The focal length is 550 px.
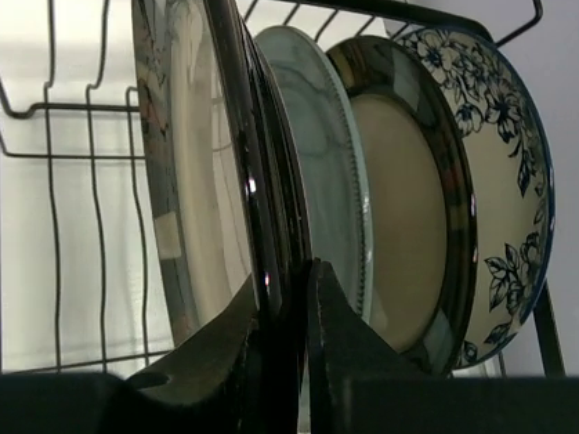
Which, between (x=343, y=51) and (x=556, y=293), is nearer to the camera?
(x=343, y=51)

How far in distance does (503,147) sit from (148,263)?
24.9cm

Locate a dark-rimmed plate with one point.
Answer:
(188, 143)

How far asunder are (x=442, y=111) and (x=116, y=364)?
0.869 feet

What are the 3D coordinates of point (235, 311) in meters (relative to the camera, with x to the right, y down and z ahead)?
(-0.010, 0.018, 0.105)

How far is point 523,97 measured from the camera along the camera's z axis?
0.28 metres

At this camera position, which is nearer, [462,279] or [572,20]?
[462,279]

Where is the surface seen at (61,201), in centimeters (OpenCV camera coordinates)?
(-15.5, -1.1, 37.8)

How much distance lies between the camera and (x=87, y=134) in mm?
394

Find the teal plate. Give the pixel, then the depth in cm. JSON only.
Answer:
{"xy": [319, 143], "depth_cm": 23.4}

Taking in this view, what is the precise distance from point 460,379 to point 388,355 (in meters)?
0.05

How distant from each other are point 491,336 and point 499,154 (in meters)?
0.10

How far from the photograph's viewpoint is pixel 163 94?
225mm

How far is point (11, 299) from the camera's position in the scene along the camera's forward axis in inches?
13.90

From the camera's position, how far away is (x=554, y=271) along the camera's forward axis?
46.4 centimetres

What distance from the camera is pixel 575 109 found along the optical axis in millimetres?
428

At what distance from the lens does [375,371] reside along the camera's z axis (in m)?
0.07

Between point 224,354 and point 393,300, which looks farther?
point 393,300

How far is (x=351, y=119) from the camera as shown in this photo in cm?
21.9

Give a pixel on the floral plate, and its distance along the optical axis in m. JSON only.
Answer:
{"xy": [506, 170], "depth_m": 0.307}
